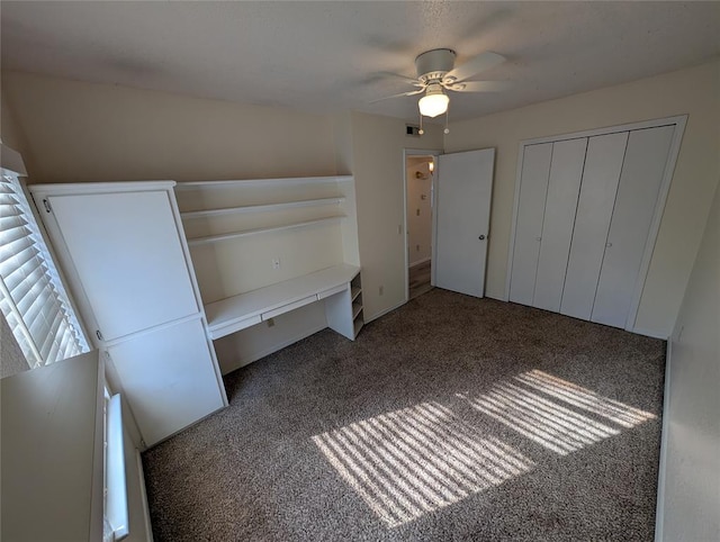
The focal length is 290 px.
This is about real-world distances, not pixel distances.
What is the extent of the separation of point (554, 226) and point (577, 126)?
3.42 ft

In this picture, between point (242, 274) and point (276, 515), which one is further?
point (242, 274)

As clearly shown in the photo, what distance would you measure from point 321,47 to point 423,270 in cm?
432

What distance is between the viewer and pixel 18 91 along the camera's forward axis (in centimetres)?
166

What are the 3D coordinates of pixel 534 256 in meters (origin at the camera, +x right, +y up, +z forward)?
(2.17, 0.17, 3.55)

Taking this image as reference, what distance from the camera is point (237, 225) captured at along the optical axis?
2.59 meters

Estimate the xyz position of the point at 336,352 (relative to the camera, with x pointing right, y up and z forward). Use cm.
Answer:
(-24, -86, 301)

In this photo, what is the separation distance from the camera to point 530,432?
1.96 metres

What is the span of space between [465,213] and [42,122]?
4065 mm

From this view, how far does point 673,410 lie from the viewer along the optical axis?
176 cm

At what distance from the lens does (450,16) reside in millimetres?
1343

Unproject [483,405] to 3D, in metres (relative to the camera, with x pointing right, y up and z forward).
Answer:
(0.95, -1.04, 2.21)

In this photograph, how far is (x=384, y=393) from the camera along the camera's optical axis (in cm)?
241

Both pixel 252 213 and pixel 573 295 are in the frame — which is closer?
pixel 252 213

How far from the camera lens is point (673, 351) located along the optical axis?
242 cm

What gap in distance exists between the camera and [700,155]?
7.75 ft

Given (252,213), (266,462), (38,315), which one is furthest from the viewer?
(252,213)

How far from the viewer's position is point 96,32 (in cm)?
131

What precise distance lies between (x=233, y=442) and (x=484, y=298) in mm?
3474

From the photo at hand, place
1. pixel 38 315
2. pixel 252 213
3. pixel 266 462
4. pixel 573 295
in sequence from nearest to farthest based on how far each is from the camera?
1. pixel 38 315
2. pixel 266 462
3. pixel 252 213
4. pixel 573 295

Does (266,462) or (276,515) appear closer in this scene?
(276,515)

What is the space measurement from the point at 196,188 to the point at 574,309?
414 centimetres

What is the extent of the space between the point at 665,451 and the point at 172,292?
3175mm
